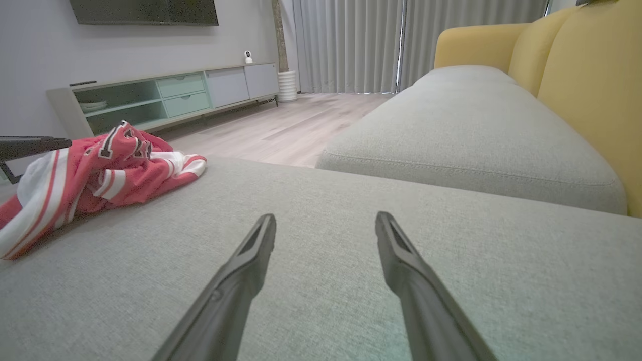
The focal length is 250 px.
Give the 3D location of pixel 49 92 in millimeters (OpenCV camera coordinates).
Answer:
(-1777, -583, 1583)

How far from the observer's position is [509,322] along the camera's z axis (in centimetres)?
12.6

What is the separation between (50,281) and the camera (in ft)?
0.64

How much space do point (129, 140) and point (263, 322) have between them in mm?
284

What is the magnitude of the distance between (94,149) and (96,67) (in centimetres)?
225.2

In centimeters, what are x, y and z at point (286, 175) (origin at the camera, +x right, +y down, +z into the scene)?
(-5.0, -0.7, 36.7)

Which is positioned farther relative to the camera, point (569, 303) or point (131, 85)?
point (131, 85)

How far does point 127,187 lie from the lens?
0.29 m

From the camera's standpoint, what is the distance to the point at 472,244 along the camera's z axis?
18.7 centimetres

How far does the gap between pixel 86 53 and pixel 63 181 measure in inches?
88.26

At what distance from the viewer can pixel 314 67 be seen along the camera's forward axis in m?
3.92

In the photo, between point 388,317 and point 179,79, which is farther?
point 179,79

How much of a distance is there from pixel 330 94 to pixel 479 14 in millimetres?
1988

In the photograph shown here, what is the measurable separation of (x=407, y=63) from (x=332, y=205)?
360.0 cm

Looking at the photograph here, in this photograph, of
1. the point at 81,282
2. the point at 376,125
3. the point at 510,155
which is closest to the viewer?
the point at 81,282

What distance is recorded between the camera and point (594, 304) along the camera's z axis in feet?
0.43

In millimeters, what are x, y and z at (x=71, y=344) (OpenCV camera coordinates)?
(-160, 104, 142)

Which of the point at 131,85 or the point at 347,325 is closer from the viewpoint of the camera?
the point at 347,325

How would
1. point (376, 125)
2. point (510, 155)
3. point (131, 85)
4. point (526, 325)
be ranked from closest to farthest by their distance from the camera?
point (526, 325) → point (510, 155) → point (376, 125) → point (131, 85)

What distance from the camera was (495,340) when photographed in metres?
0.12

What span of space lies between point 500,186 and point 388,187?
23.4cm

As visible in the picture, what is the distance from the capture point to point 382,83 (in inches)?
139.93

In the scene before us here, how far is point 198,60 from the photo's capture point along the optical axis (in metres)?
2.54
